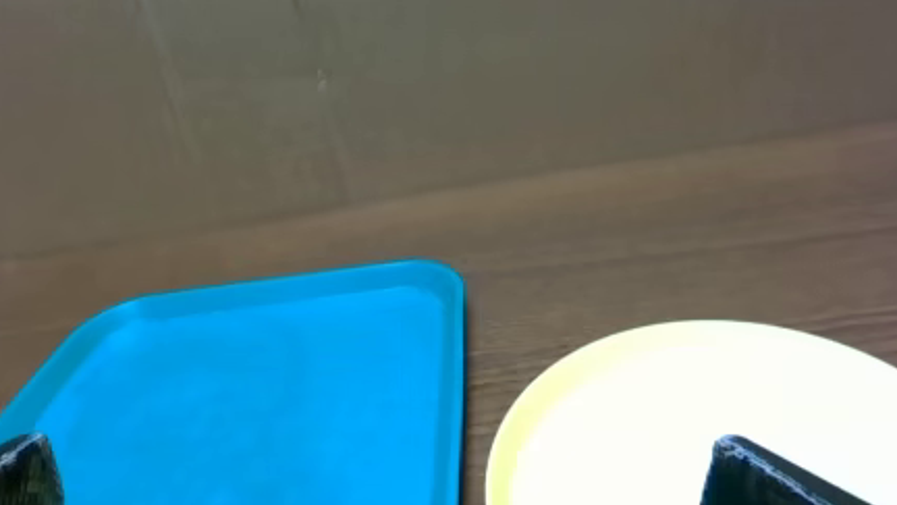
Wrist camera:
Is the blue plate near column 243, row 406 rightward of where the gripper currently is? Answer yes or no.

no

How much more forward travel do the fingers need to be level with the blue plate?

Looks like 252 millimeters.

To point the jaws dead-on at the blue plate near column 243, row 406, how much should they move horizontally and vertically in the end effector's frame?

Move the gripper 83 millimeters to the left and 197 millimeters down.

